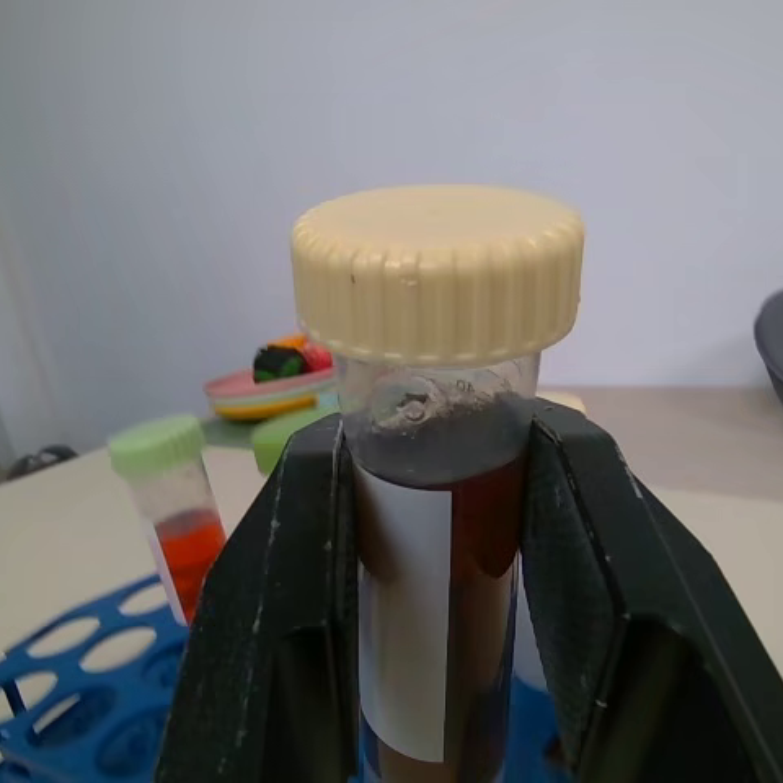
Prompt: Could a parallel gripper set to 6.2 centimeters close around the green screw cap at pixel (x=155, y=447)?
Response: Yes

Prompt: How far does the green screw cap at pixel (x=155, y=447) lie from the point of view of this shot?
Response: About 226 millimeters

